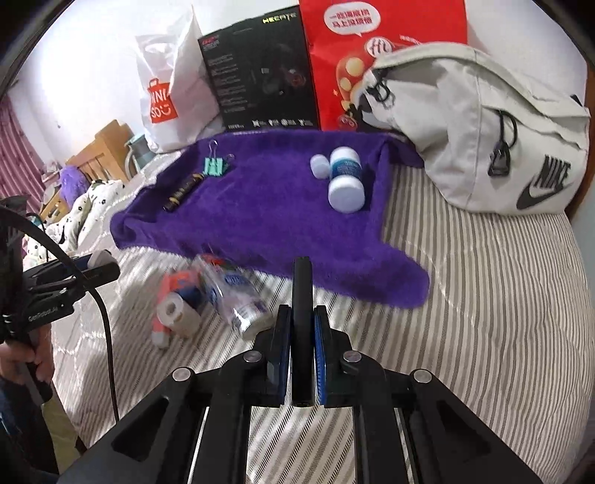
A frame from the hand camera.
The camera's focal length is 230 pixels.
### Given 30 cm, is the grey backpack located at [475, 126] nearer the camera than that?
Yes

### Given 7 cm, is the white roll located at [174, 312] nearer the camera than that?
No

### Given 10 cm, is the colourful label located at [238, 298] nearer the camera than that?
No

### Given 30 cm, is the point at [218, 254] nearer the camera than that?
Yes

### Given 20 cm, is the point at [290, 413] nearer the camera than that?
Yes

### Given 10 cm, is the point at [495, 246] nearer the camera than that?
No

